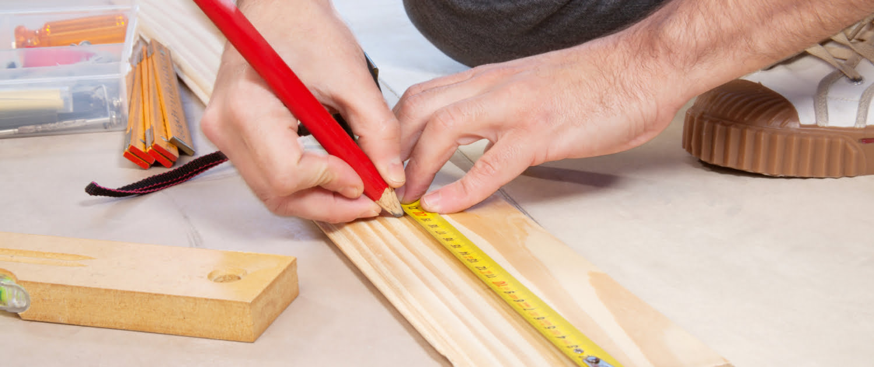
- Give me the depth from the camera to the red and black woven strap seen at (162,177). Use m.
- I'd estimate 0.695 meters.
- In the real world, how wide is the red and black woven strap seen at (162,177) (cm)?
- 1.0 centimeters
